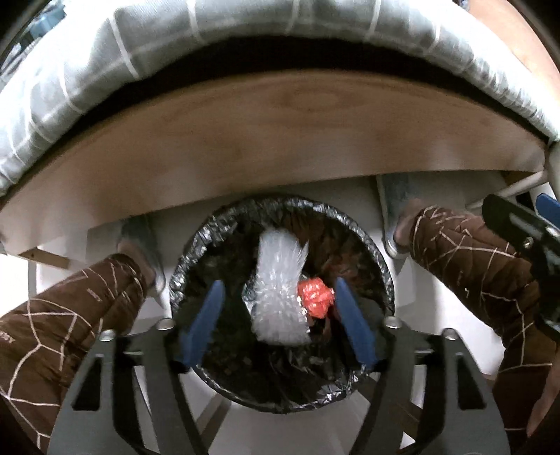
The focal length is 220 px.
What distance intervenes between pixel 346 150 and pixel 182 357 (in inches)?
9.36

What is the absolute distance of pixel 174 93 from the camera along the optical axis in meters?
0.12

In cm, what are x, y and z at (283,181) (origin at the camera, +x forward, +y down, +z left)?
(26.8, -6.2, -0.7)

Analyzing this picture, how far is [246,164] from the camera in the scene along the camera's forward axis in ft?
0.72

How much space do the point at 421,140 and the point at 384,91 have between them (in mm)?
111

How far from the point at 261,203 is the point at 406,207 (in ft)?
1.23

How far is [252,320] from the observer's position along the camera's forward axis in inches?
17.30

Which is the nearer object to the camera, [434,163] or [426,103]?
[426,103]

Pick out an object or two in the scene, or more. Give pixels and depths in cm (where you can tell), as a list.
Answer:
- black bag [370, 245]: 25.7 cm
- red crumpled wrapper [315, 298]: 40.9 cm
- clear crinkled plastic bag [280, 290]

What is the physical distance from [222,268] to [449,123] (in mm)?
371

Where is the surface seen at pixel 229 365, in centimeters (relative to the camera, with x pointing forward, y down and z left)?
(25.2, 18.9, 6.8)

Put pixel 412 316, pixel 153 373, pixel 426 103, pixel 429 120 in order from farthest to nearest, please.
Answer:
pixel 412 316 > pixel 429 120 > pixel 426 103 > pixel 153 373

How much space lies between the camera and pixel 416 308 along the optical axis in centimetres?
48.6

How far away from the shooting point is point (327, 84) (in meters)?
0.14

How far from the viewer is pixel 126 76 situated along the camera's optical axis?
0.08 metres

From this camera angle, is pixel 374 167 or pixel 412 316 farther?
pixel 412 316

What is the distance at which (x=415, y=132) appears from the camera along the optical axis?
19.4 centimetres

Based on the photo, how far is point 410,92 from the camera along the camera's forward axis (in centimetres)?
13.8
